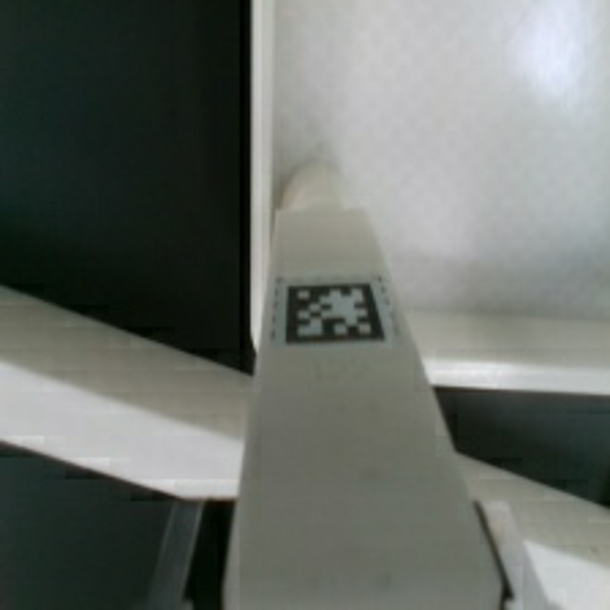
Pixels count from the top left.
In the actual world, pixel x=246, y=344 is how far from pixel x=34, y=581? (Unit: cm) 13.8 centimetres
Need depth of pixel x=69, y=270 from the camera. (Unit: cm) 18.5 centimetres
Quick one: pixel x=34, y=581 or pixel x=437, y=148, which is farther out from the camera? Pixel x=34, y=581
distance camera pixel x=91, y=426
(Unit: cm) 17.1 centimetres
